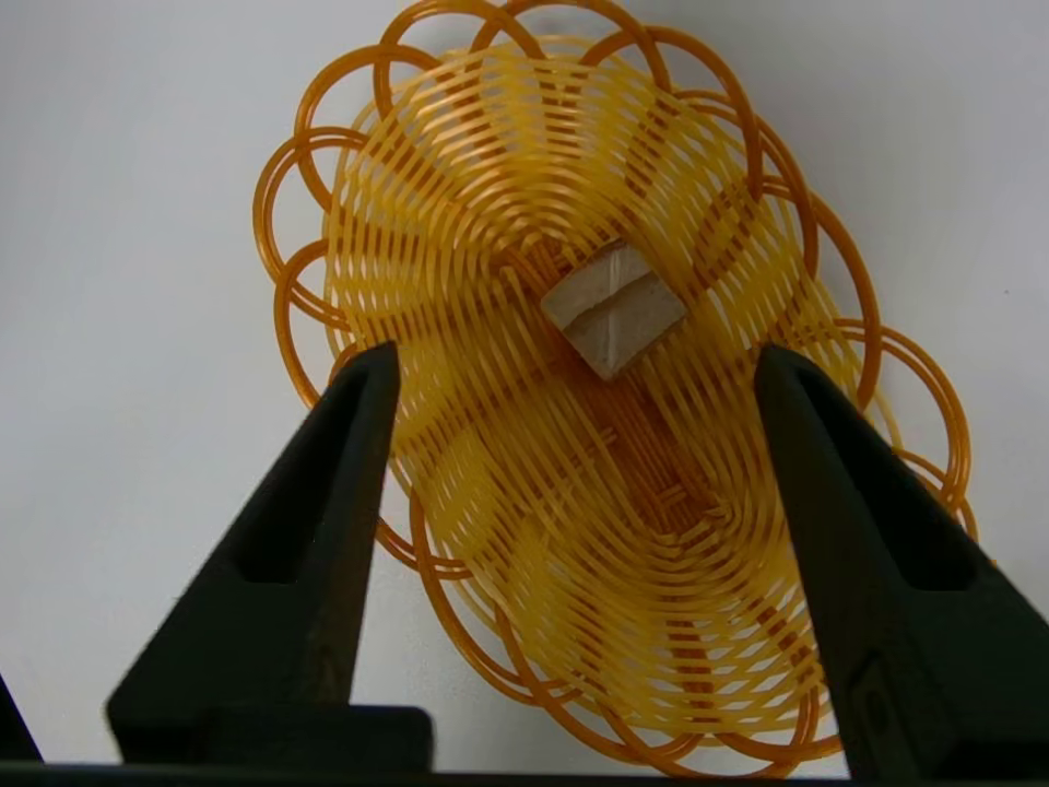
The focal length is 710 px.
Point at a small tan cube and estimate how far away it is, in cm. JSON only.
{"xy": [615, 310], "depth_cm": 17.8}
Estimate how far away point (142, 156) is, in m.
0.219
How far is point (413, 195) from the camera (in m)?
0.188
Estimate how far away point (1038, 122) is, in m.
0.210
